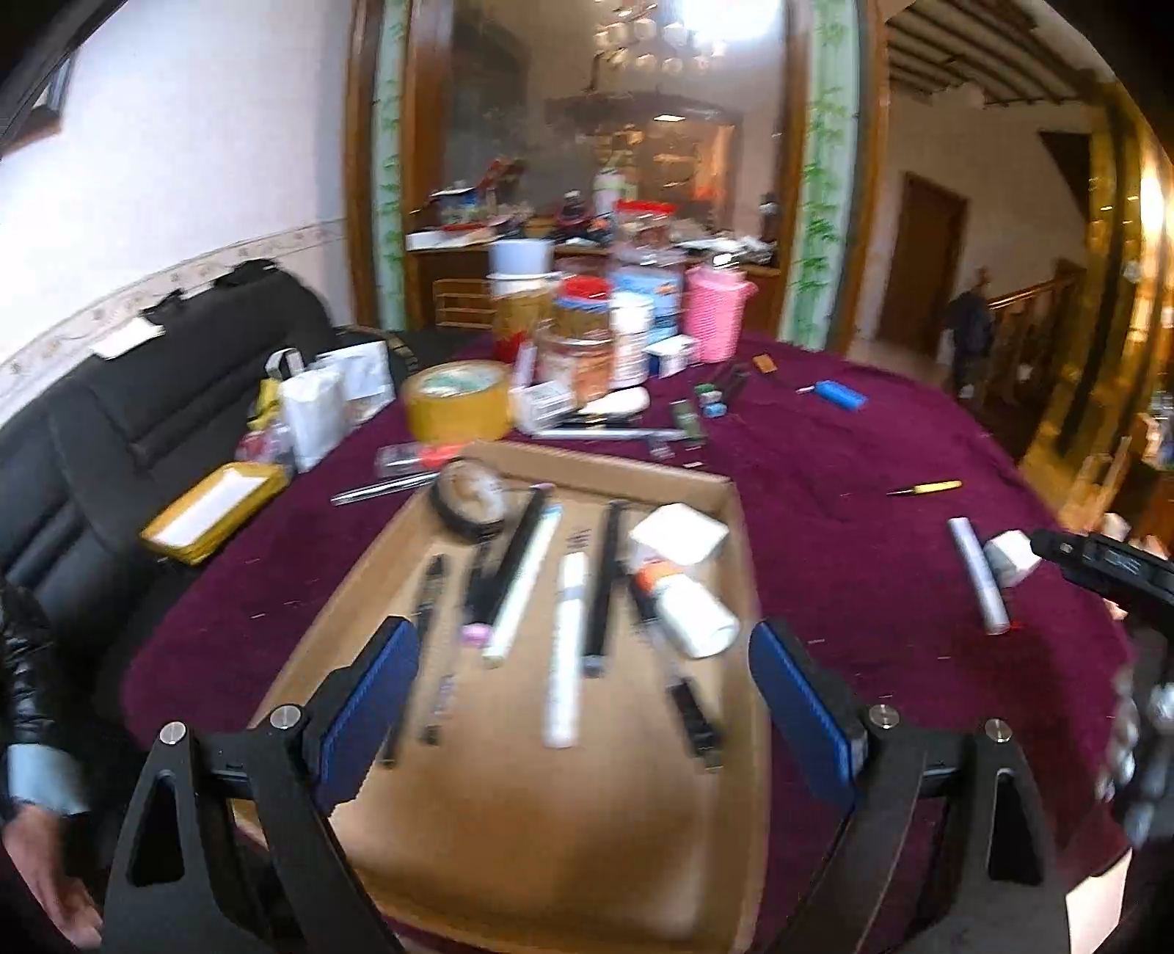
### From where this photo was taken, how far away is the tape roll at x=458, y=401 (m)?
0.390 m.

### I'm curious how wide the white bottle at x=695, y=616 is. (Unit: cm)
3.2 cm.

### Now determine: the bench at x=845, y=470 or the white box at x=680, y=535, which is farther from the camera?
The bench.

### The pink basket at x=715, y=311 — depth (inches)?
23.2 in.

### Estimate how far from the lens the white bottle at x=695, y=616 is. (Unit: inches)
9.0 in.

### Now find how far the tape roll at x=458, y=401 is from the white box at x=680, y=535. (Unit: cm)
23.1 cm.

